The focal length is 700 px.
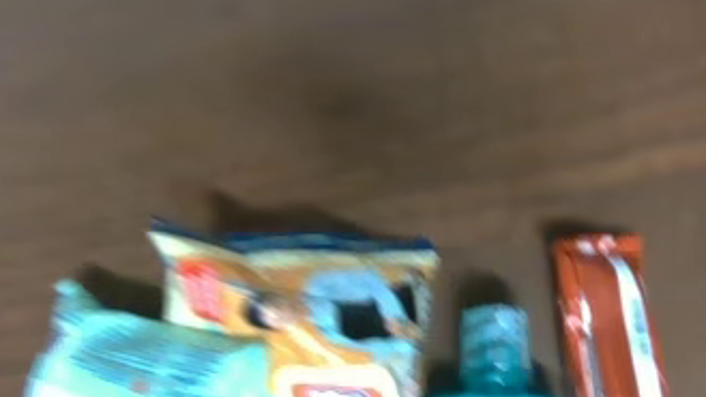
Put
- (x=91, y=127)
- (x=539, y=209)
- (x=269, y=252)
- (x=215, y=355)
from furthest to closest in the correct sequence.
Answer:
(x=91, y=127), (x=539, y=209), (x=269, y=252), (x=215, y=355)

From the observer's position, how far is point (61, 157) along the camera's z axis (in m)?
0.373

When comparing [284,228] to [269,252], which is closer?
[269,252]

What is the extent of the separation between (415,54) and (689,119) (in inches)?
5.98

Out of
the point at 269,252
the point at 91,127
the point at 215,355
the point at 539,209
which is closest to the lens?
the point at 215,355

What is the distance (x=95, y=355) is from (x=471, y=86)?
0.221m

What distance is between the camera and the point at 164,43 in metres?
0.387

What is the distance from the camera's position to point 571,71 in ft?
1.210

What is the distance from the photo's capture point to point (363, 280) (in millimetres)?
314

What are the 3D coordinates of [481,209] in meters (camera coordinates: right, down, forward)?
(0.066, 0.005, 0.352)

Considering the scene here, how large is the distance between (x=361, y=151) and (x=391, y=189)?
0.026m

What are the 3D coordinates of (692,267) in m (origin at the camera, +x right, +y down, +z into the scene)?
(0.172, 0.035, 0.335)

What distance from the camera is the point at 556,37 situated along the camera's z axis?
0.375 m

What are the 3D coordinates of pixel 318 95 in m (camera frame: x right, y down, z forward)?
(-0.017, -0.054, 0.374)

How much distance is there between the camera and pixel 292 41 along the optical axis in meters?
0.384

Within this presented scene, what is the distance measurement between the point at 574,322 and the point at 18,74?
314mm

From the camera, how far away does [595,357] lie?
12.45 inches

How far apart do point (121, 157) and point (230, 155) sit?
55 millimetres

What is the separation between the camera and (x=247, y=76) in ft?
1.244

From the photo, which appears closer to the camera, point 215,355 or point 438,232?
point 215,355

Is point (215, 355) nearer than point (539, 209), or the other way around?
point (215, 355)

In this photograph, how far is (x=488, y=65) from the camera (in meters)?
0.373

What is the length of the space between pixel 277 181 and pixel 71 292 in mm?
108
